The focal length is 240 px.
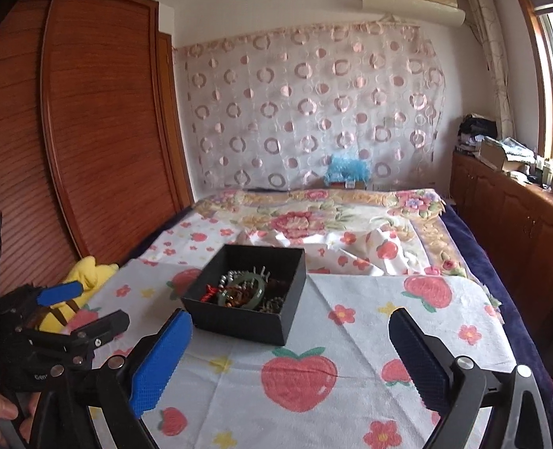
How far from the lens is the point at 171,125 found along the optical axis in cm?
200.3

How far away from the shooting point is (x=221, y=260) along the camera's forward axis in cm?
36.3

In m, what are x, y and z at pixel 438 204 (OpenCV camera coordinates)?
(0.861, -0.125, 1.091)

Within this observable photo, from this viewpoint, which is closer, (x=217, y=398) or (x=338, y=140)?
(x=217, y=398)

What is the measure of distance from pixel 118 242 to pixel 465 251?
149.7 cm

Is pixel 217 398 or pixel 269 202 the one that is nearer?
pixel 217 398

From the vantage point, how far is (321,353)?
240 mm

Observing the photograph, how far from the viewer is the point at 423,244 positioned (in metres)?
0.865

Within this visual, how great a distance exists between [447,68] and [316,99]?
122.2 centimetres

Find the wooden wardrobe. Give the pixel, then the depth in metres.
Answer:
(95, 136), 0.764 metres

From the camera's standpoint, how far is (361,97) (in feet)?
5.621

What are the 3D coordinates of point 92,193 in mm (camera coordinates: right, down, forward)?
(-757, -143, 780)

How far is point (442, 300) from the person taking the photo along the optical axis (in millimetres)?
271

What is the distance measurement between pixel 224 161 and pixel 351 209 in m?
1.434

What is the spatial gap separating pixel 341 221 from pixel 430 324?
0.902 metres

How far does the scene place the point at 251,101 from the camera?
6.286 ft

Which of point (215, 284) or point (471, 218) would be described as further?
point (471, 218)

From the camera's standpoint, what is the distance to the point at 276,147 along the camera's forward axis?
6.776ft
